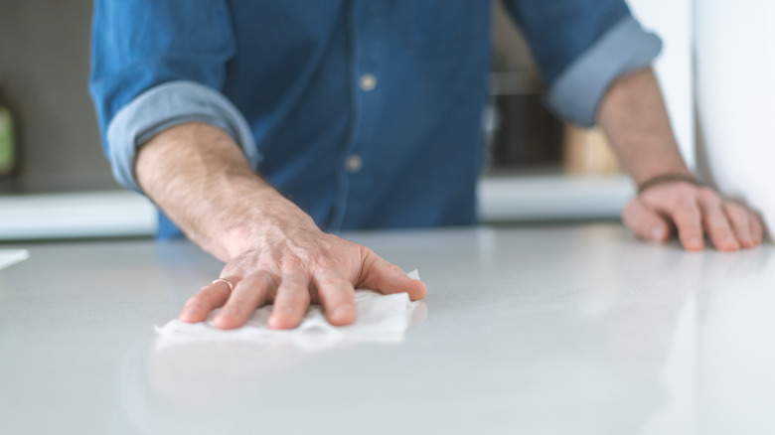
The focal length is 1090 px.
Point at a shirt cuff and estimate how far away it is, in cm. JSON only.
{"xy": [168, 116], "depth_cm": 105.8}
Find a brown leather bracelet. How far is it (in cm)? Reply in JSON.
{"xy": [667, 180], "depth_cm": 119.0}
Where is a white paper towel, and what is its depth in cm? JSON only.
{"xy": [311, 328], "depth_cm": 76.3}
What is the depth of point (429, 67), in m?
1.354
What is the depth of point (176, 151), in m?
1.046
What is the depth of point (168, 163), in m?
1.042
